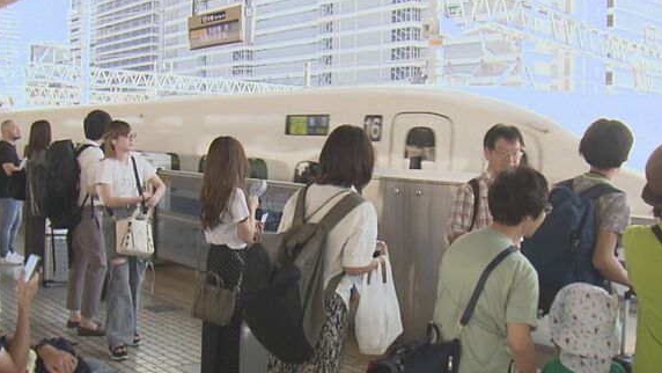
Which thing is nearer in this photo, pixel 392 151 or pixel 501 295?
pixel 501 295

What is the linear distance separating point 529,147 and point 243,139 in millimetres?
4466

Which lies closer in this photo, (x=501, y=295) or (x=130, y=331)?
(x=501, y=295)

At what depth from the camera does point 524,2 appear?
63.1ft

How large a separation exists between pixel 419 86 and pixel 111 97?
53708 millimetres

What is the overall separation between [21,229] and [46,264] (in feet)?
15.1

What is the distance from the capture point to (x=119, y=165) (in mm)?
5552

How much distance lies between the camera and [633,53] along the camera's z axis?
26585 mm

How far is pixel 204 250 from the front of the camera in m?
7.11

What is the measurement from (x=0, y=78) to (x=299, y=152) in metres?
37.8

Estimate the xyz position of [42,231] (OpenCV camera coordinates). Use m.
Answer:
(-2.80, 0.43, 7.58)

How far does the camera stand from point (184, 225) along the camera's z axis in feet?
27.9

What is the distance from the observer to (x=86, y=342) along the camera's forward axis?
5840 millimetres

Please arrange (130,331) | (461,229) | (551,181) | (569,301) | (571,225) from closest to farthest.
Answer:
(569,301)
(571,225)
(461,229)
(130,331)
(551,181)

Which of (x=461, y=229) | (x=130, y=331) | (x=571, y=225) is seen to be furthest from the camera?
(x=130, y=331)

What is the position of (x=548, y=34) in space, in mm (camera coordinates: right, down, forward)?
(5756, -4044, 21018)

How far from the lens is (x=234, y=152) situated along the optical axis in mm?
4388

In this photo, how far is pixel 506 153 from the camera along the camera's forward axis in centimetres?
428

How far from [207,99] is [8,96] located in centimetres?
3262

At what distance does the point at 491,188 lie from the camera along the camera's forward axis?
2.83 meters

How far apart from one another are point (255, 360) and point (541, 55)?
77267 millimetres

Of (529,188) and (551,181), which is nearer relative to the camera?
(529,188)

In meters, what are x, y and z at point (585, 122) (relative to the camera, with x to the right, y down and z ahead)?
(2.51, -0.64, 7.85)
